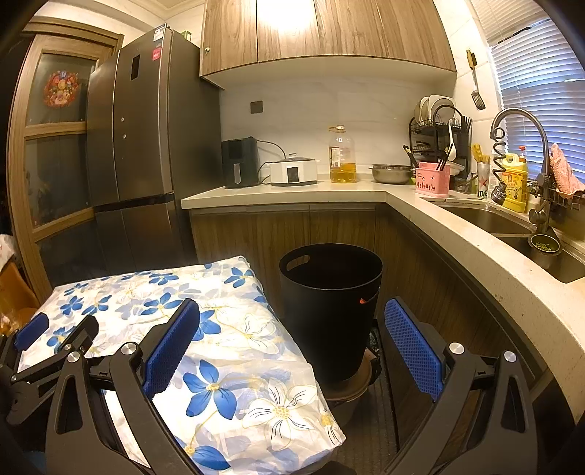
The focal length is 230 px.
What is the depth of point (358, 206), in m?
0.948
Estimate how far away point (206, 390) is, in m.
0.254
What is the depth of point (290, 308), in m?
0.443
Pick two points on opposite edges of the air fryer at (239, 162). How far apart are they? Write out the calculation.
True size ≈ 23.0 cm
Endpoints: (221, 165), (259, 160)
Size in pixels = √((259 − 221)² + (165 − 160)²) = 38 px
